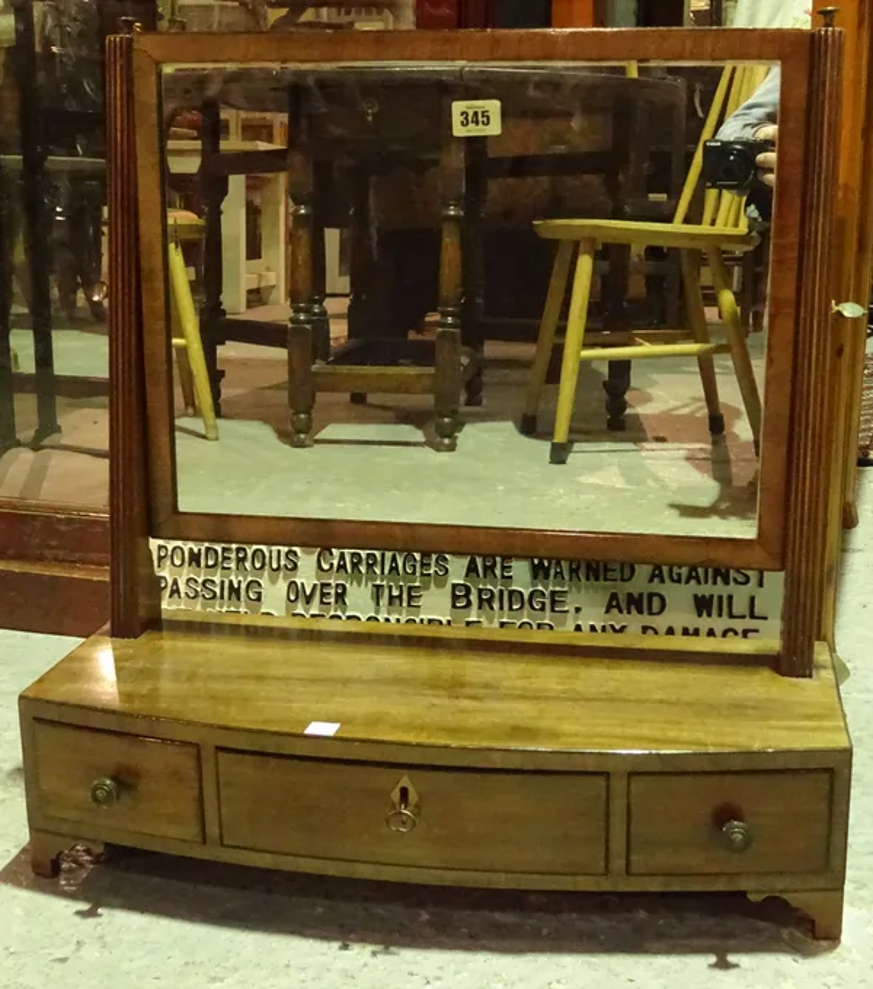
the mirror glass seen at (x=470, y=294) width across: 1.4 feet
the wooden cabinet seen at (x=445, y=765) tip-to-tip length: 1.6 feet
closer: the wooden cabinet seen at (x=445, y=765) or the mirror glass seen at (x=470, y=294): the wooden cabinet
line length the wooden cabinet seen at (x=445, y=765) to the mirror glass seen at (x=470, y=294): 1.3 feet
